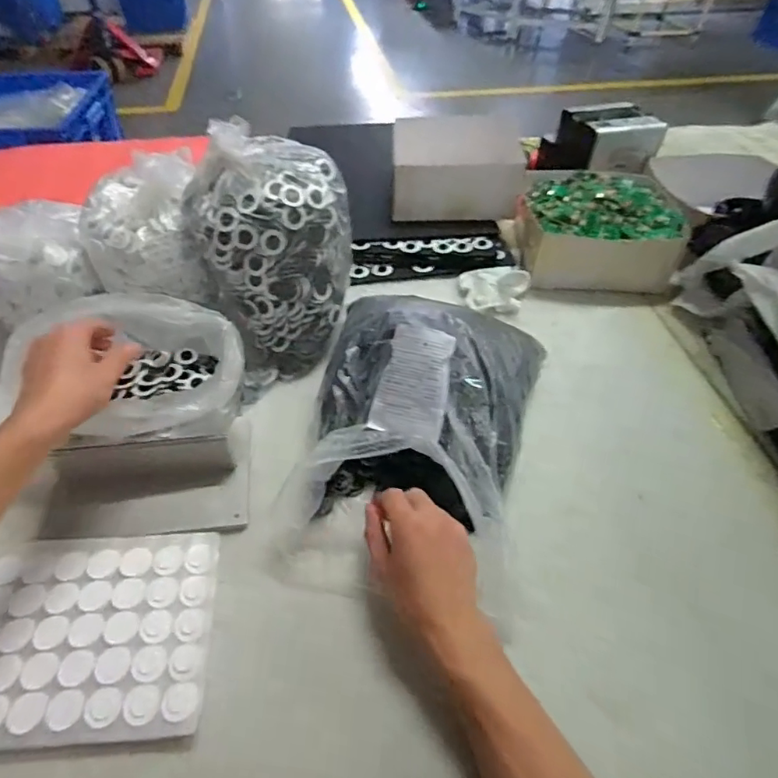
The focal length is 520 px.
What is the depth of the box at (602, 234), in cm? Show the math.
Edge pixels: (515, 231), (689, 231)
Real size ≈ 27.4 cm
Size in pixels = 689 - 515 = 174 px
Depth = focal length * real size / size in pixels = 520 * 27.4 / 174 = 81.9 cm
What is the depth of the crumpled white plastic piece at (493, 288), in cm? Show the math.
Edge pixels: (457, 286), (529, 286)
Real size ≈ 10.5 cm
Size in pixels = 529 - 457 = 72 px
Depth = focal length * real size / size in pixels = 520 * 10.5 / 72 = 75.8 cm
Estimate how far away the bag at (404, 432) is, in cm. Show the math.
Edge pixels: (419, 297), (344, 595)
Real size ≈ 30.9 cm
Size in pixels = sqrt((419 - 344)^2 + (595 - 297)^2) = 307 px
Depth = focal length * real size / size in pixels = 520 * 30.9 / 307 = 52.3 cm
